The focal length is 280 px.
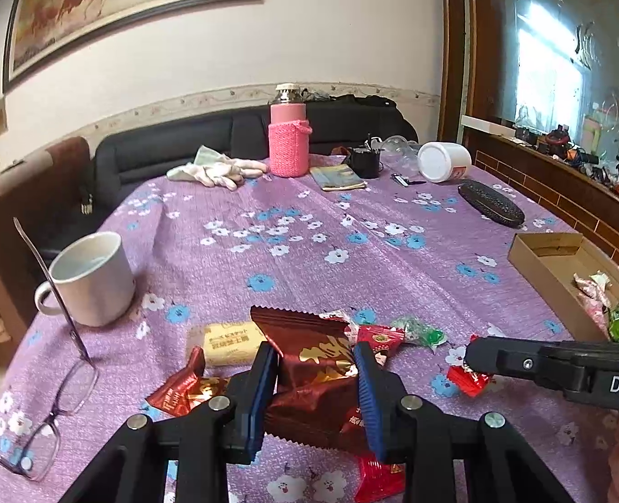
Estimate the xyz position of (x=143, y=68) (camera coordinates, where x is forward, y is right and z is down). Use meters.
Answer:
(1.153, -0.961, -1.092)

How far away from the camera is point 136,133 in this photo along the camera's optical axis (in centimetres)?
123.0

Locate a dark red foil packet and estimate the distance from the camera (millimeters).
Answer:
(312, 365), 104 millimeters

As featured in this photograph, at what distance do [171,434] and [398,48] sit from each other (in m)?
2.040

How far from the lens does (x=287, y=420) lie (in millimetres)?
91

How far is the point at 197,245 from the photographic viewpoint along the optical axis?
1.080 feet

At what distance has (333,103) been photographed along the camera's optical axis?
4.676 feet

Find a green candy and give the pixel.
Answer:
(419, 333)

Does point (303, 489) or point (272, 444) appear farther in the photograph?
point (272, 444)

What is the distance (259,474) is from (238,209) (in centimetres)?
36.3

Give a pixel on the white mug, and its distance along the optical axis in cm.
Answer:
[89,279], 18.0 cm

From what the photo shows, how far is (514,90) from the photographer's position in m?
1.072

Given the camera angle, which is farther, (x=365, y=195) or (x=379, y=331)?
(x=365, y=195)

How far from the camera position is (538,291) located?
24.4 cm

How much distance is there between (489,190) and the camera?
1.385 ft

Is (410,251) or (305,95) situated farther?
(305,95)

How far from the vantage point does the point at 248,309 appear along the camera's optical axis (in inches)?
9.37

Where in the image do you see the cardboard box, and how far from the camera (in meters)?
[540,261], 0.237 meters

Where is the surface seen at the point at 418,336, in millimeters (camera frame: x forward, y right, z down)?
(194, 83, 63)

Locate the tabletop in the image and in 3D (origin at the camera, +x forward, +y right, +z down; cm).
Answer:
[317, 251], at (30.7, 0.9, 0.0)

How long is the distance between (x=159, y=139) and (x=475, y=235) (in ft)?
4.827

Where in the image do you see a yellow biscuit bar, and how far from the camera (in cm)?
(228, 340), 19.4 cm

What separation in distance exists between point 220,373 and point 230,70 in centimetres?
165.8
